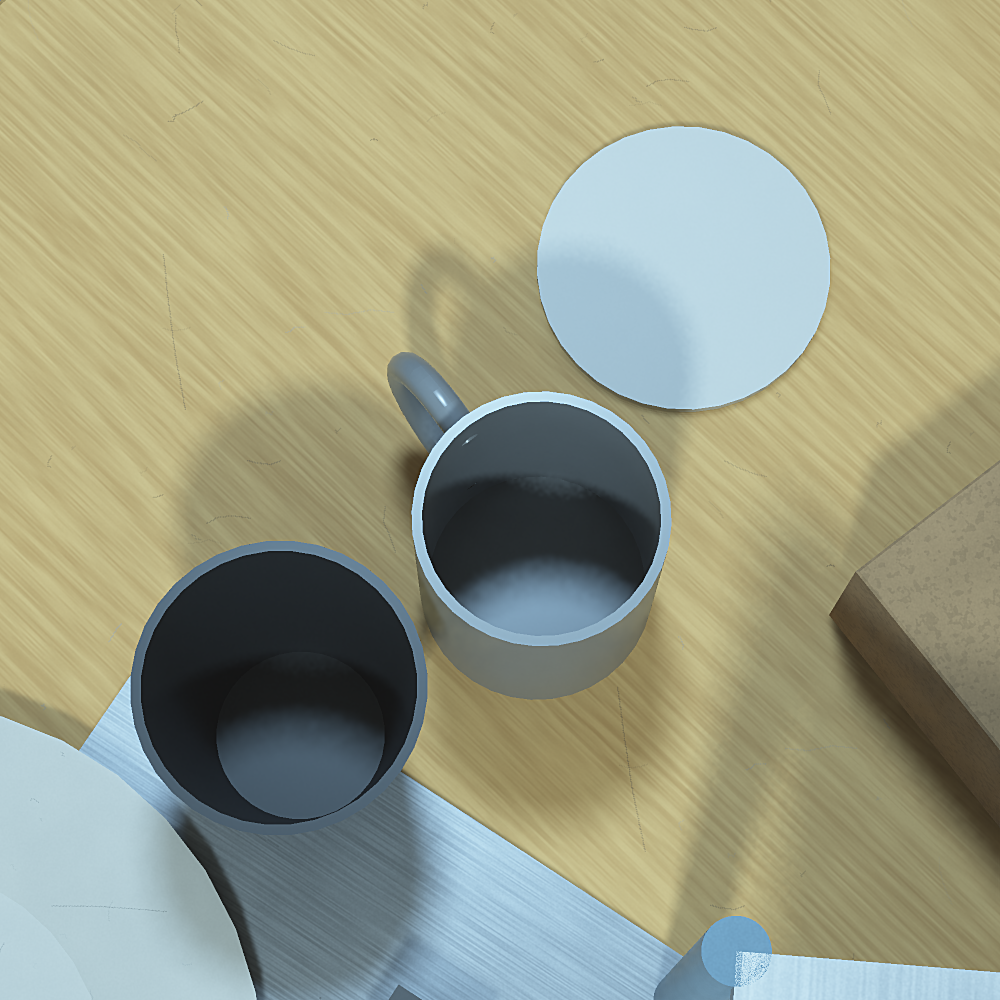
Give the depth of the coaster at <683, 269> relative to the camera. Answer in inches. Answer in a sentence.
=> The camera is 41 inches from the coaster at <683, 269>.
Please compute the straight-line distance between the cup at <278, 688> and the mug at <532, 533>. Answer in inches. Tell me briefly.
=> Straight line: 4 inches.
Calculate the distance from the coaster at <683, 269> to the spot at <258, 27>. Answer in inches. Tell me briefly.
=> Best guess: 7 inches.
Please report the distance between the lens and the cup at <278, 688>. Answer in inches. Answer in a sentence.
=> The camera is 40 inches from the cup at <278, 688>.
